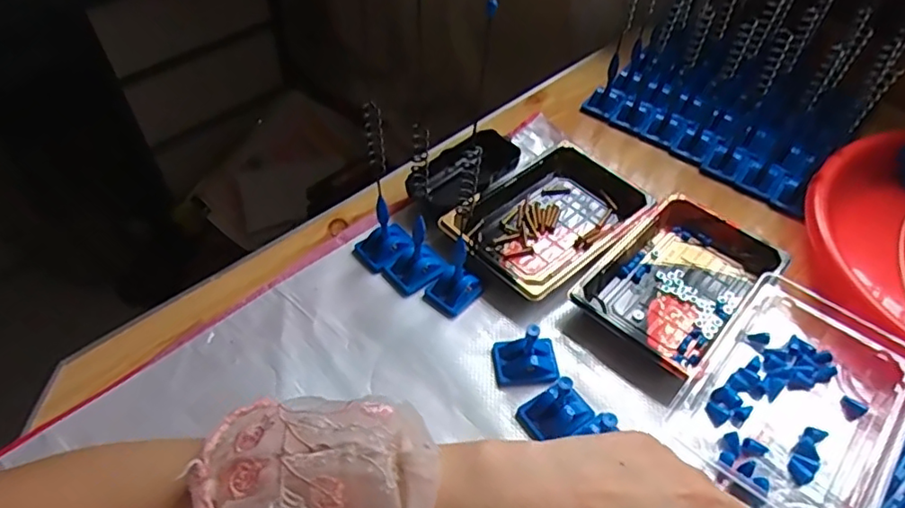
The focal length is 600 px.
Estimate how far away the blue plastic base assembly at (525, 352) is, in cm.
42.1
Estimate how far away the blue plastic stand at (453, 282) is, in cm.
45.5
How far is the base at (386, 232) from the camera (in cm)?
44.6
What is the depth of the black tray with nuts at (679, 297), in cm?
47.6
